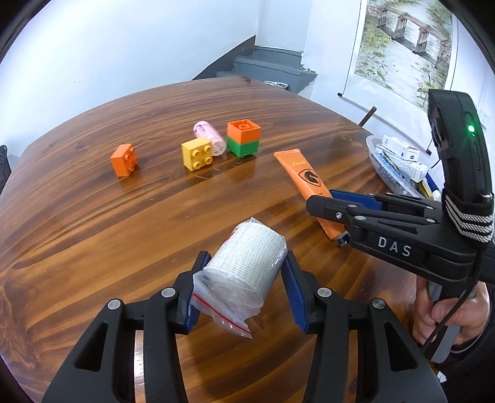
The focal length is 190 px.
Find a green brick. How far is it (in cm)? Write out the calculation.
Position in the image: (241, 150)
Edges: (227, 146), (257, 150)
Size in the image = √((257 − 227)² + (150 − 146)²) = 30 px
Physical size ≈ 4.1 cm
Depth = focal length × physical size ÷ size in the image = 190 × 4.1 ÷ 30 = 26.0 cm
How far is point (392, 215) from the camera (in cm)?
9.5
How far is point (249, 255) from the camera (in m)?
0.092
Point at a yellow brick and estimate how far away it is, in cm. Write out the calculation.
Position in the image: (196, 151)
Edges: (182, 158), (211, 148)
Size in the image = √((211 − 182)² + (158 − 148)²) = 31 px
Physical size ≈ 3.7 cm
Depth = focal length × physical size ÷ size in the image = 190 × 3.7 ÷ 31 = 22.7 cm
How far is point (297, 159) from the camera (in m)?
0.184
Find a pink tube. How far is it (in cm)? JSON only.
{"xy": [203, 129], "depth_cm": 25.4}
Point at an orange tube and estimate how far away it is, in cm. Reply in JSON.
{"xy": [308, 182], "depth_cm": 16.9}
